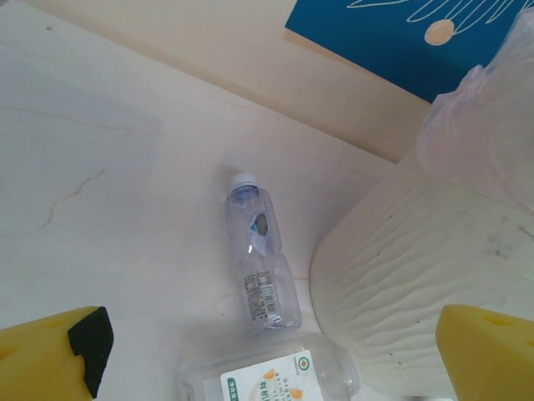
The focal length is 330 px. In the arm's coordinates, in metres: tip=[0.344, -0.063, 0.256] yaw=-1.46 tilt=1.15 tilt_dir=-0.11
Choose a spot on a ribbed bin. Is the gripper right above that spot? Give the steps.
Ribbed bin: pixel (417, 276)
Where the gripper would land: below the image
Error right in the image ≈ 0.169 m
Error up in the image ≈ 0.079 m
Image right, in the arm's axes = (cos(yaw), sin(yaw)) = (cos(-1.46), sin(-1.46)) = (0.111, -0.994)
Image up, in the arm's axes = (-sin(yaw), cos(yaw)) = (0.994, 0.111)
Move = error right · image right + error up · image up = 0.169 · (0.111, -0.994) + 0.079 · (0.994, 0.111) = (0.097, -0.159) m
Target = tip + move = (0.344, -0.063) + (0.097, -0.159) = (0.441, -0.222) m
Distance to move = √(0.097² + (-0.159)²) = 0.186 m
Lined up (within 0.02 m)? 0.186 ≥ 0.02, so no
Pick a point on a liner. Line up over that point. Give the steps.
Liner: pixel (484, 134)
Where the gripper would land: below the image
Error right in the image ≈ 0.144 m
Error up in the image ≈ 0.131 m
Image right, in the arm's axes = (cos(yaw), sin(yaw)) = (cos(-1.46), sin(-1.46)) = (0.111, -0.994)
Image up, in the arm's axes = (-sin(yaw), cos(yaw)) = (0.994, 0.111)
Move = error right · image right + error up · image up = 0.144 · (0.111, -0.994) + 0.131 · (0.994, 0.111) = (0.146, -0.129) m
Target = tip + move = (0.344, -0.063) + (0.146, -0.129) = (0.490, -0.192) m
Distance to move = √(0.146² + (-0.129)²) = 0.195 m
Already lined up (within 0.02 m)? 0.195 ≥ 0.02, so no
